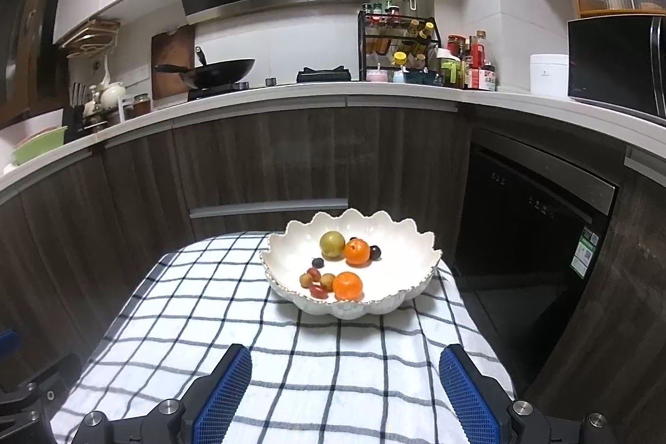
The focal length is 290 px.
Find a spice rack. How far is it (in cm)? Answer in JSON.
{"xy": [398, 47], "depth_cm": 100.9}
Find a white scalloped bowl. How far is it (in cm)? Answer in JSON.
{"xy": [403, 251], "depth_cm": 51.8}
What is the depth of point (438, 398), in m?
0.28
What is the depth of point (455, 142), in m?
0.86
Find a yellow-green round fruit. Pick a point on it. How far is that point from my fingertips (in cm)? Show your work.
Where the fingertips would meet: pixel (347, 346), depth ≈ 12.9 cm
Yellow-green round fruit: pixel (332, 243), depth ≈ 52.4 cm
Ahead = object depth - fingertip depth = 52.4 - 12.9 = 39.5 cm
Right of the fingertips ≈ -2.3 cm
Down from the fingertips ≈ -7.7 cm
Total distance = sqrt(ahead^2 + right^2 + down^2) = sqrt(39.5^2 + (-2.3)^2 + (-7.7)^2) = 40.3 cm
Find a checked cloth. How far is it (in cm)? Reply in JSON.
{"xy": [322, 365], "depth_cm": 34.8}
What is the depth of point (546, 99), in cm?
38.8
